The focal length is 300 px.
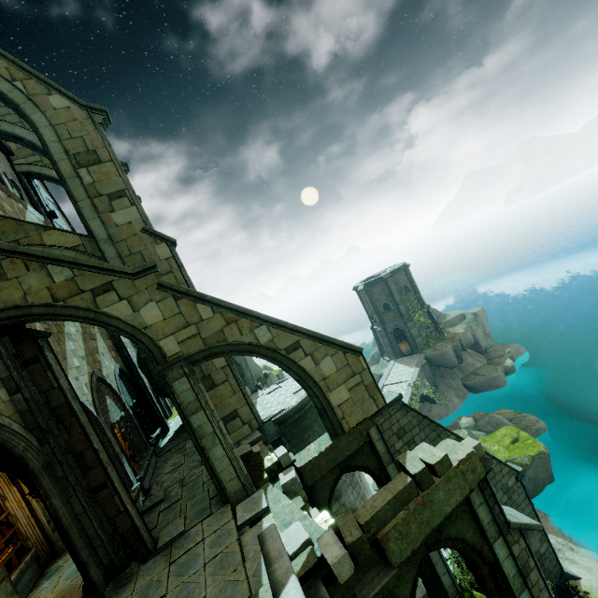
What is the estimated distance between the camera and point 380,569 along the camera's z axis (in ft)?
19.7

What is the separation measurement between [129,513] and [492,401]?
33504 mm

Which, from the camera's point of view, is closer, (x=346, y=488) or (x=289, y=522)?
(x=289, y=522)

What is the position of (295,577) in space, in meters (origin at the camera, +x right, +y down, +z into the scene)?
(-0.04, 3.82, 4.09)

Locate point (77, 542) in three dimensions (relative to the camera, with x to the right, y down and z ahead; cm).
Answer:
(-560, 614, 755)

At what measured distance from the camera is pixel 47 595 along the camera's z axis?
29.1ft

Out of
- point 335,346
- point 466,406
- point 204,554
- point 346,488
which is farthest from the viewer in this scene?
point 466,406

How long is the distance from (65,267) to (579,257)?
94963mm

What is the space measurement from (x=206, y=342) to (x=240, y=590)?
5793 millimetres

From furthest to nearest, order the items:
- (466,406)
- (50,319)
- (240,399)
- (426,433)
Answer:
1. (466,406)
2. (240,399)
3. (426,433)
4. (50,319)

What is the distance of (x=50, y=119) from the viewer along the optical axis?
12.3m

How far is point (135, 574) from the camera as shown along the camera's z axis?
25.8 ft

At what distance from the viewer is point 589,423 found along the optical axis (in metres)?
26.1

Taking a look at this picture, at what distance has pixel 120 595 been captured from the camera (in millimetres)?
7434

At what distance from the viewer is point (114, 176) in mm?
12812

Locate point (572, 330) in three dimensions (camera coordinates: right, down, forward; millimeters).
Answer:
(44646, 5113, 48844)

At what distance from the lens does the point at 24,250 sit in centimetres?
786

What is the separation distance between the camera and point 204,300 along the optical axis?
367 inches

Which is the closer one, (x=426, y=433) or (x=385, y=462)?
(x=385, y=462)

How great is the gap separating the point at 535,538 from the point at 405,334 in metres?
28.0

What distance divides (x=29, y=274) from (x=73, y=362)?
5.73 metres

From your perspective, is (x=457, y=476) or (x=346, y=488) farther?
(x=346, y=488)

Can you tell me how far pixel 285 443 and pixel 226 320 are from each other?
788 cm
